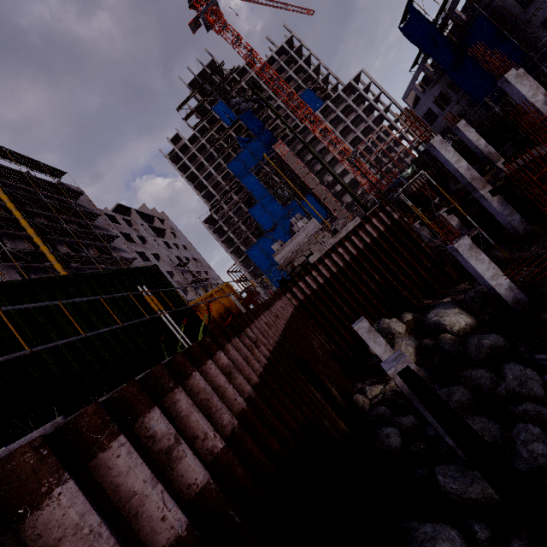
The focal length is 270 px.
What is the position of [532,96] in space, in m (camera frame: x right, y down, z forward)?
(13.85, -9.50, 14.66)

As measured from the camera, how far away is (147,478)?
2205 mm

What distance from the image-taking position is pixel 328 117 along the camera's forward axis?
78438 millimetres

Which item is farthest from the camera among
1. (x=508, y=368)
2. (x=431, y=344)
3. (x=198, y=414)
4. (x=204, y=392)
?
(x=431, y=344)

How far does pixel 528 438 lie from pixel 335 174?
14631mm

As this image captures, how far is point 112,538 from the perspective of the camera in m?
1.76

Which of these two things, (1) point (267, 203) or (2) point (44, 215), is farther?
(1) point (267, 203)

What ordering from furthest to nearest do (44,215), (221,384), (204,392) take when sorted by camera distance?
(44,215) → (221,384) → (204,392)

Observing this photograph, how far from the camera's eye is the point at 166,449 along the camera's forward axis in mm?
2602

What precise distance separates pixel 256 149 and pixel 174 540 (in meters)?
86.4

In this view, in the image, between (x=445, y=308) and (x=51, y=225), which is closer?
(x=445, y=308)

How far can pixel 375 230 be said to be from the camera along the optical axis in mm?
15617

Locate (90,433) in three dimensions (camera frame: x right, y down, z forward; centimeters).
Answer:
(-145, 126, 216)

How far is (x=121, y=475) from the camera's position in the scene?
6.97 ft

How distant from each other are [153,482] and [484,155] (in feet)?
84.9

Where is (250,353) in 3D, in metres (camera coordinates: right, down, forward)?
(-0.50, 1.76, 6.02)

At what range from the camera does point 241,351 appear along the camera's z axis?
18.3ft

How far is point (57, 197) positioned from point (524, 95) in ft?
151

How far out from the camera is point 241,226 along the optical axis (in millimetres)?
76188

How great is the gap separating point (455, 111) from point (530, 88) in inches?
1096

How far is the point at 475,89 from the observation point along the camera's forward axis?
3262 cm

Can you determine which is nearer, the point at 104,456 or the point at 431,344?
the point at 104,456

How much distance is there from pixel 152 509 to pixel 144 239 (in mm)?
52784
